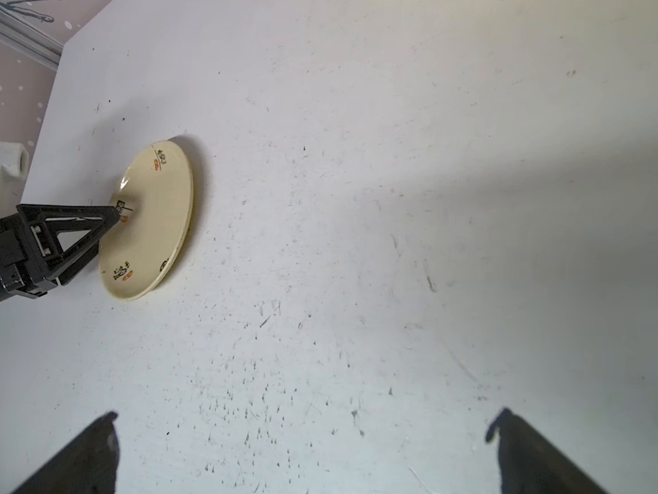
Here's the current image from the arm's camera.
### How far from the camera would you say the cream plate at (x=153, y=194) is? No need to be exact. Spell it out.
forty-one centimetres

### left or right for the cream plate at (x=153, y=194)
left

